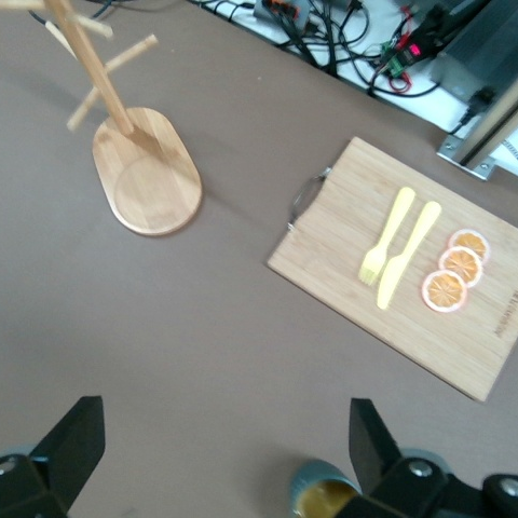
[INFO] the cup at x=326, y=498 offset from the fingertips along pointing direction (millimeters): 265
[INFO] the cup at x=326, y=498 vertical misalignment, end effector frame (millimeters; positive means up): -214
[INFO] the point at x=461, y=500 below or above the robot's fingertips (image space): below
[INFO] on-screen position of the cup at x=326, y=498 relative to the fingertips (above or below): below
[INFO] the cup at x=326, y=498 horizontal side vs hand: right
